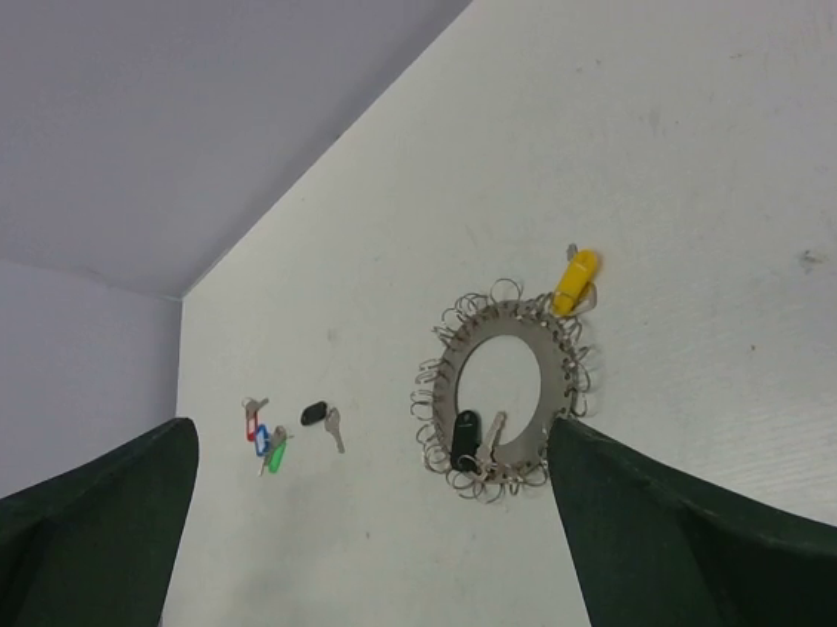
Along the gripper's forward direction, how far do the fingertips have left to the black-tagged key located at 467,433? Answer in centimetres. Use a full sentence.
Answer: Measured along the approach axis, the fingertips are short of the black-tagged key located at 467,433 by 16.3 centimetres.
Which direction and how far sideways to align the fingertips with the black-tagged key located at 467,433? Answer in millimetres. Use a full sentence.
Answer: The lateral shift required before the jaws line up with the black-tagged key located at 467,433 is 68 millimetres right.
